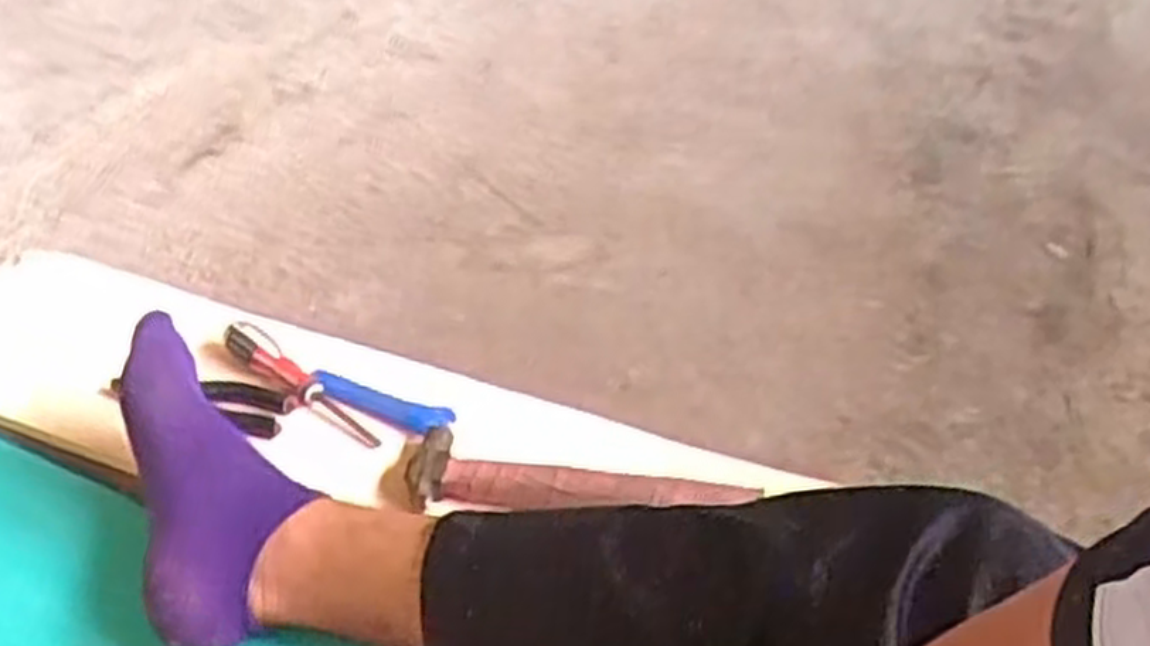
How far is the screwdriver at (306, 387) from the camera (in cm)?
91.3
